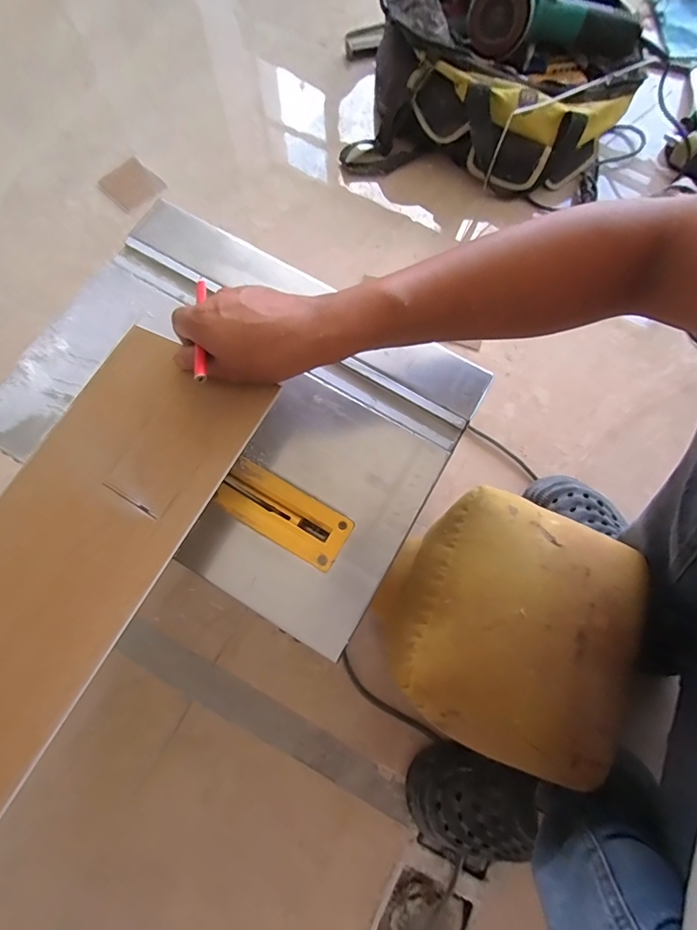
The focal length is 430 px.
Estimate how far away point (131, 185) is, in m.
0.80
